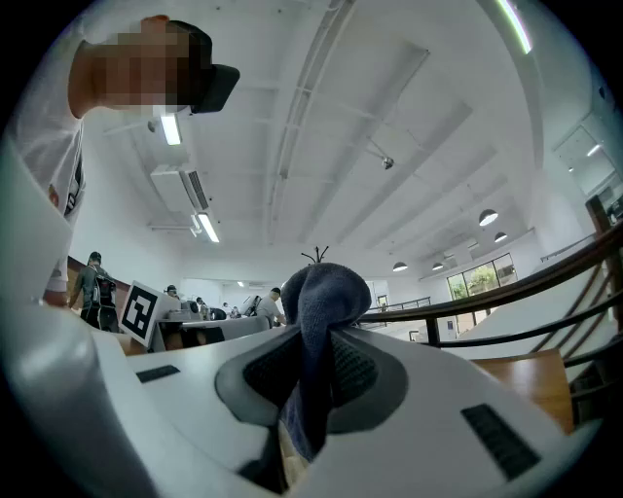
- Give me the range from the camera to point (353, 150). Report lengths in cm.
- 290 cm
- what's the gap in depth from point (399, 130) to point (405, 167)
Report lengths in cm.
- 86 cm
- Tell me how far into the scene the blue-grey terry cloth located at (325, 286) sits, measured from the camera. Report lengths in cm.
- 10 cm
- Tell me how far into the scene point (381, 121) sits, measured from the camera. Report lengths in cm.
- 220 cm
